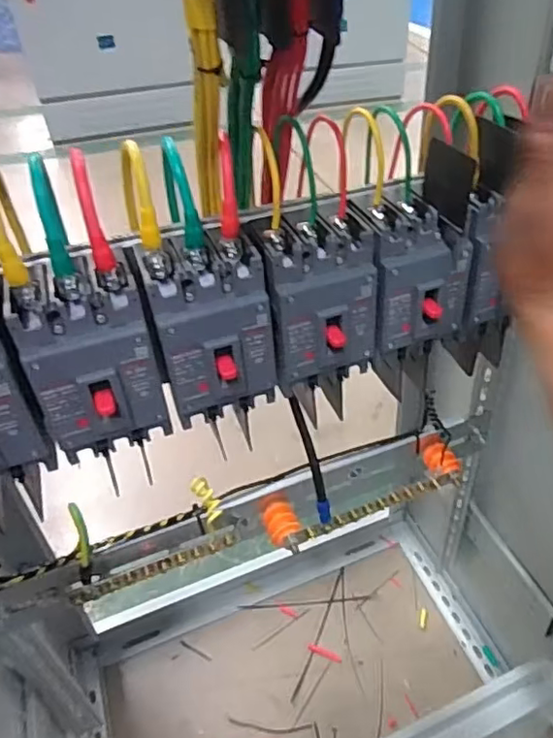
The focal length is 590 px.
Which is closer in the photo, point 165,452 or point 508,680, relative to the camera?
point 508,680

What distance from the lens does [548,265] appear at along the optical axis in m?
0.290

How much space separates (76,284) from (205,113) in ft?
0.440

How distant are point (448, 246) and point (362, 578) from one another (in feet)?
2.415

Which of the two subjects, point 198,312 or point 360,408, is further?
point 360,408

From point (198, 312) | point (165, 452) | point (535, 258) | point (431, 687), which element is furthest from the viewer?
point (165, 452)

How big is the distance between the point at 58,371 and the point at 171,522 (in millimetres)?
284

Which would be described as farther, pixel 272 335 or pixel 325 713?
pixel 325 713

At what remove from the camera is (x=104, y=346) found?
37.9 centimetres

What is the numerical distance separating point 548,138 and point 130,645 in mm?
952

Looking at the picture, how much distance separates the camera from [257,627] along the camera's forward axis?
973 mm

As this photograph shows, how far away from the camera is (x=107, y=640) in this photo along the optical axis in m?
0.949

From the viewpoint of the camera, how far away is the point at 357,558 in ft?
3.401

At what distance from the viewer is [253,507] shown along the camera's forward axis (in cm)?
64.8

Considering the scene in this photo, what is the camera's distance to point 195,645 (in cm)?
95.5

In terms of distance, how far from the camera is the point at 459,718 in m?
0.695

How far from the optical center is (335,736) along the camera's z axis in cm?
84.5

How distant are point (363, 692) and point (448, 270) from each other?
70.4cm

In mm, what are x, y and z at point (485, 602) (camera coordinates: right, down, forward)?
(338, 375, 943)

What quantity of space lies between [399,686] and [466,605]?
167 millimetres

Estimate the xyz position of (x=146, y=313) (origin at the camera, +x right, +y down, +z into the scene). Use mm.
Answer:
(-81, -36, 381)

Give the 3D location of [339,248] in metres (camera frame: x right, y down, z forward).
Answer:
(0.044, -0.085, 0.410)

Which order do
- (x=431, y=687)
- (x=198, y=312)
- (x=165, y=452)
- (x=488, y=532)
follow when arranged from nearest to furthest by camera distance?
(x=198, y=312) → (x=488, y=532) → (x=431, y=687) → (x=165, y=452)
